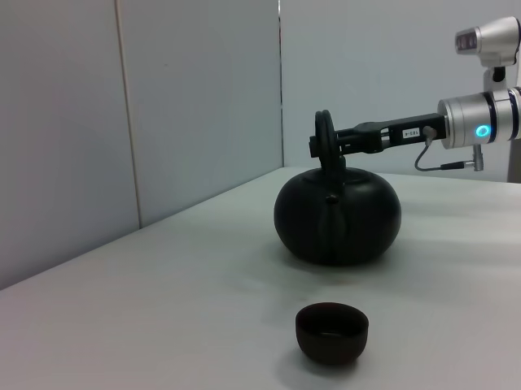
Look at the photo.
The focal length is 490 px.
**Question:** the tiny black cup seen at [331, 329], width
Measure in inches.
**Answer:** Roughly 2in.

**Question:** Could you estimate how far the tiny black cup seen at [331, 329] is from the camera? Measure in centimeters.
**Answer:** Looks like 38cm.

